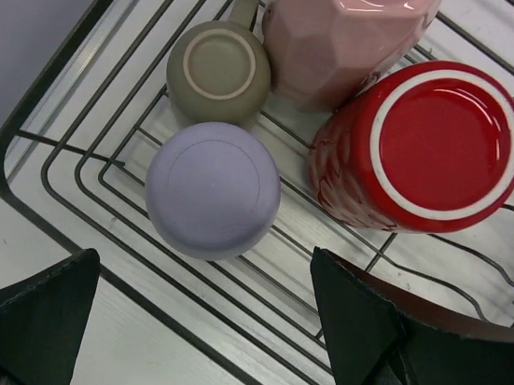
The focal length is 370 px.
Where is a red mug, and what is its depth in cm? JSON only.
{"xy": [415, 156], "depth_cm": 17.0}
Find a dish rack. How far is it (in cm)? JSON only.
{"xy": [94, 116], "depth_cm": 27.8}
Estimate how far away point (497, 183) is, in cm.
16.9
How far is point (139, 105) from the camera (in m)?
0.277
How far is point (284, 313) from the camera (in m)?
0.278
